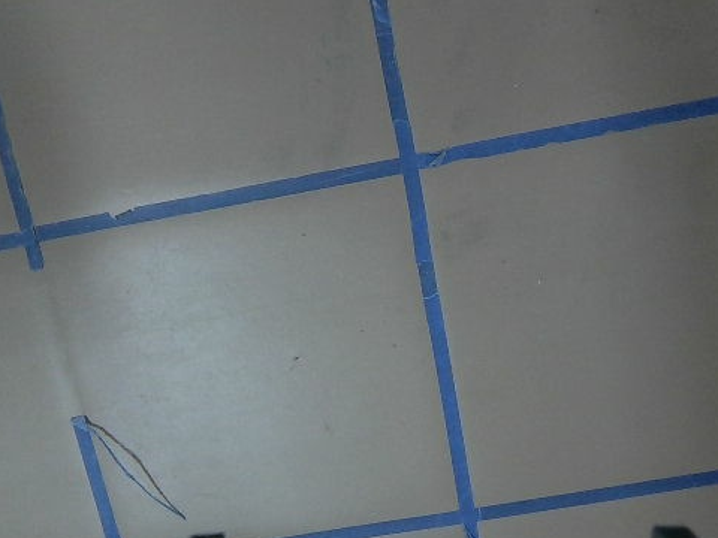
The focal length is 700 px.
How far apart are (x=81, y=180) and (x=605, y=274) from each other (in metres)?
0.334

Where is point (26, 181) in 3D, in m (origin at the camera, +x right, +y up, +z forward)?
(-0.209, 0.055, 0.446)

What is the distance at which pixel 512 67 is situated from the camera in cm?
41.7

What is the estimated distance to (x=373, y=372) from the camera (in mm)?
454

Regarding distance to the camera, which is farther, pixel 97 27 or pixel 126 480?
pixel 126 480

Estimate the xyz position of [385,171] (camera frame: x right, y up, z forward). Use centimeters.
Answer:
(1.6, 6.0, 43.2)

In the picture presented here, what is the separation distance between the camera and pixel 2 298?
46.0 cm

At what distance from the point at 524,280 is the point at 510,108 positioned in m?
0.106

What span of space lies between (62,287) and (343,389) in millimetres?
193

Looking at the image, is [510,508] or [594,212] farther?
[510,508]

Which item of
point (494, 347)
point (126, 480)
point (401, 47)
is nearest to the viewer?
point (401, 47)

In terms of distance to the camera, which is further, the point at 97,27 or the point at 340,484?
the point at 340,484

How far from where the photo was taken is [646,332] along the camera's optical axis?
43.9 centimetres

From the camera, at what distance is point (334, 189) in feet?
1.429

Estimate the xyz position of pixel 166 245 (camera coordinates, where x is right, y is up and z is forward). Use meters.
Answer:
(-0.122, 0.015, 0.448)

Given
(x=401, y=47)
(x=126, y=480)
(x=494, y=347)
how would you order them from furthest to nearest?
(x=126, y=480) → (x=494, y=347) → (x=401, y=47)

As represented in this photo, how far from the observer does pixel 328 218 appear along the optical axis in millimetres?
439

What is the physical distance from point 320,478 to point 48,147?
0.905 ft

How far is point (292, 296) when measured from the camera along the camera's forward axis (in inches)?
17.67

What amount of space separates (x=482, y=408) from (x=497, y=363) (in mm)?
32

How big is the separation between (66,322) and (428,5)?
30.3cm

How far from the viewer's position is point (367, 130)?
42.9 centimetres

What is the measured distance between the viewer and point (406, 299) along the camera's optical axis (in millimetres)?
445
